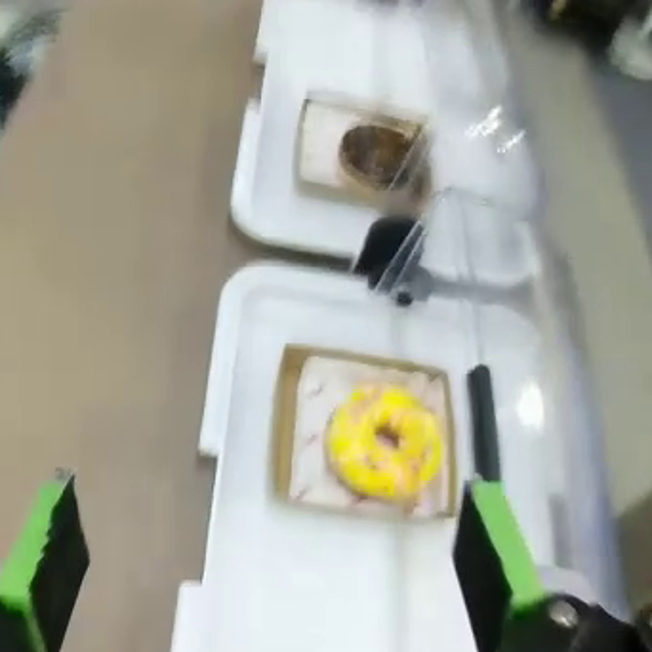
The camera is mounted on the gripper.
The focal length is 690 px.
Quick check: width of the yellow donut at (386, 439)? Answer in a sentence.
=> The breadth of the yellow donut at (386, 439) is about 0.093 m.
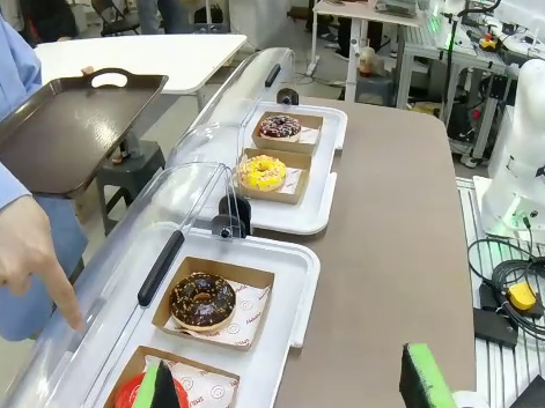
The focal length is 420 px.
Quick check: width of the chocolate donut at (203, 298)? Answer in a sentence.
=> The breadth of the chocolate donut at (203, 298) is about 0.090 m.
